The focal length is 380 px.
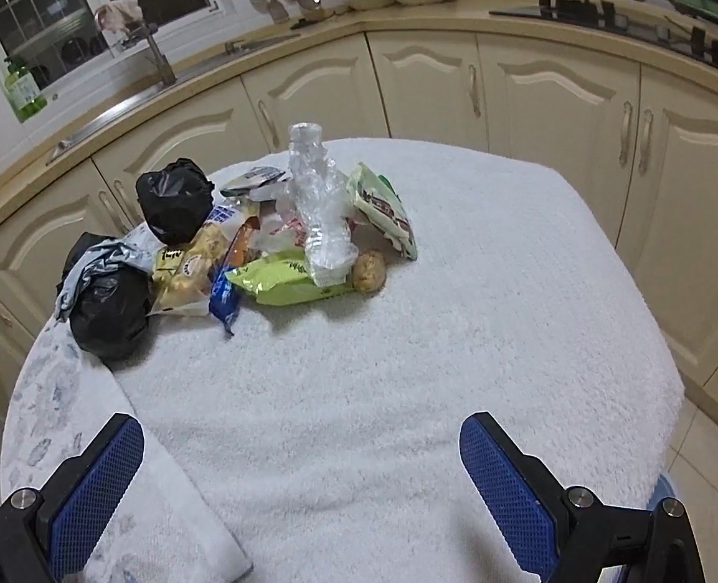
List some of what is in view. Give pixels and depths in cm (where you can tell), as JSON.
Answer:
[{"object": "white towel-covered table", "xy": [494, 332], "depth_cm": 22.6}, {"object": "crushed clear plastic bottle", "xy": [317, 202]}]

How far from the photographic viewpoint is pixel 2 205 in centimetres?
60.8

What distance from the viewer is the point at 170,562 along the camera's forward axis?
152 mm

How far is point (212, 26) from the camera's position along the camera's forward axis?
1.191 meters

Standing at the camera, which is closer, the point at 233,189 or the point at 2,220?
the point at 233,189

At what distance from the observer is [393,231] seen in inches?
10.69

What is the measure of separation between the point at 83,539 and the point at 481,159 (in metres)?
0.413

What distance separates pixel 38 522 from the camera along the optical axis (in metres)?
0.046

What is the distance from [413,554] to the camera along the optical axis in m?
0.147

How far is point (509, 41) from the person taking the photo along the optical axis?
27.46 inches

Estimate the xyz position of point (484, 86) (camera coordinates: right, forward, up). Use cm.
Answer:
(33.5, 84.3, 51.4)

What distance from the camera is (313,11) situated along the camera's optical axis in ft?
4.384

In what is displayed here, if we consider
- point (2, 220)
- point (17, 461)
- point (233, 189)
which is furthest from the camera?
point (2, 220)

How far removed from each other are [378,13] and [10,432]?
1.484 metres

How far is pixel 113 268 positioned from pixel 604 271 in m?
0.369

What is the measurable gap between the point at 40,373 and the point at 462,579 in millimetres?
402

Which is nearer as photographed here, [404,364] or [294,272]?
[404,364]

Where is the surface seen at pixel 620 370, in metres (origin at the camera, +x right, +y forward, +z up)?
(0.156, 0.184, -0.043)
